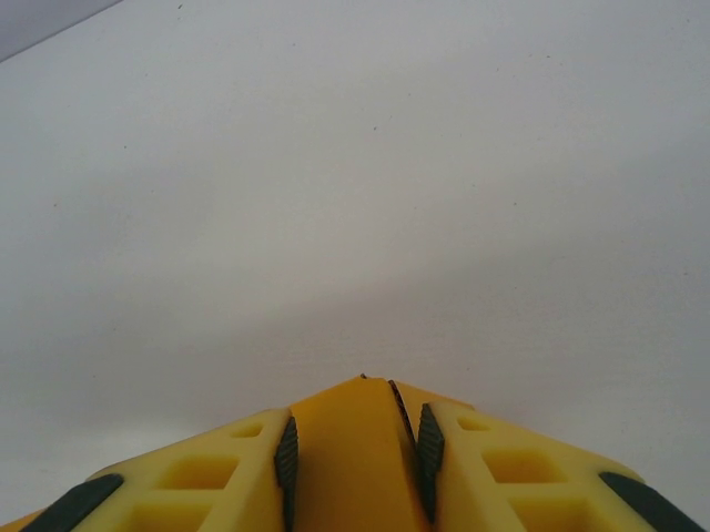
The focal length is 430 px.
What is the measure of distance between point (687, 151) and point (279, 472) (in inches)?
8.02

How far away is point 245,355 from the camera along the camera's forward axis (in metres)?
0.24

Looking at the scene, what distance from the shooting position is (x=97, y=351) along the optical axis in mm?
289

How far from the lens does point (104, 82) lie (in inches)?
15.59

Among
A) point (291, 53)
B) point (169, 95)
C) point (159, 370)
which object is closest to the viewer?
point (159, 370)

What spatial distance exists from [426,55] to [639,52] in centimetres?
10.9

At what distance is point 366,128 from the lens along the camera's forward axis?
256 mm

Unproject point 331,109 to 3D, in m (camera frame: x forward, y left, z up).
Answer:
(0.273, 0.017, 0.099)

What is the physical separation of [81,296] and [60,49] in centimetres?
30.5

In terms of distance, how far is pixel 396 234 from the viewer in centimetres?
22.5

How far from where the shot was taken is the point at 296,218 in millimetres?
255

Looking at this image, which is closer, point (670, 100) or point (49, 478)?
point (670, 100)

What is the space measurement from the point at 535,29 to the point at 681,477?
8.54 inches

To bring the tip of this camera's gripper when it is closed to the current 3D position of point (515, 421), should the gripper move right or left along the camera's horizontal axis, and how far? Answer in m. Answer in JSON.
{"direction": "right", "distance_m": 0.063}

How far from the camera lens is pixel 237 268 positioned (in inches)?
10.30

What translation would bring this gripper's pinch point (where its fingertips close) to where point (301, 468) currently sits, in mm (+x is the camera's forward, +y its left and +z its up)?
(3, 14, -10)

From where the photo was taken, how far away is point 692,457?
5.84 inches

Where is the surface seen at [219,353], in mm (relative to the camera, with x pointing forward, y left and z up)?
(247, 79, -50)

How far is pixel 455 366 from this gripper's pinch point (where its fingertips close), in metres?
0.11

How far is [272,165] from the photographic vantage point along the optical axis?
0.28m

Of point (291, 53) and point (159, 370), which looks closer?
point (159, 370)

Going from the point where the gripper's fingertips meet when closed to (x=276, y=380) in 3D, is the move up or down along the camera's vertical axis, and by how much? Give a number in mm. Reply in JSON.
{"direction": "down", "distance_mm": 24}

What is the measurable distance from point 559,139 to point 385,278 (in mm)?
107

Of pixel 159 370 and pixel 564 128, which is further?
pixel 159 370

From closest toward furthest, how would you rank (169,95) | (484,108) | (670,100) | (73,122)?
(670,100), (484,108), (169,95), (73,122)

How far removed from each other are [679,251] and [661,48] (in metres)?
0.10

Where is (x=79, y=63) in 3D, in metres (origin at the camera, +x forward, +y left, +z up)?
(0.426, 0.276, 0.201)
